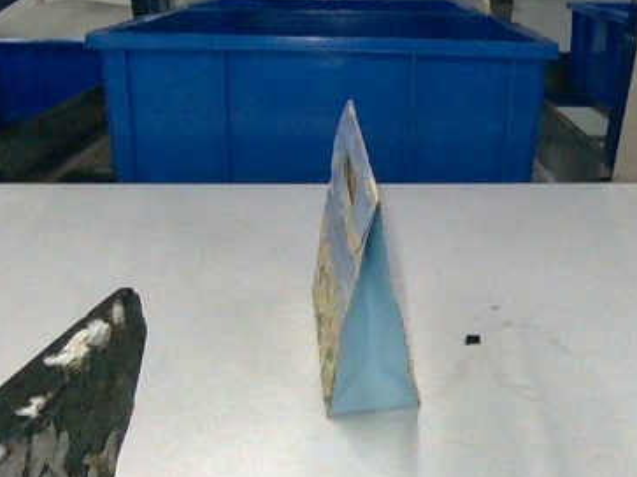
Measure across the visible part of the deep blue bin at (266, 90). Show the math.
True size ≈ 43.5 cm
Edges: (106, 90), (541, 90)
Apparent size = 541 - 106 = 435 px
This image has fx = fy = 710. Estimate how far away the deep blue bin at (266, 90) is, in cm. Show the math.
Distance = focal length · true size / apparent size = 710 · 43.5 / 435 = 71.0 cm
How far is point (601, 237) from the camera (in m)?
0.60
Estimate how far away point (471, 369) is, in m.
0.45
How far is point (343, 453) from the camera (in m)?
0.40
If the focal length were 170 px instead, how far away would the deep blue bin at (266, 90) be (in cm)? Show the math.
Distance = focal length · true size / apparent size = 170 · 43.5 / 435 = 17.0 cm
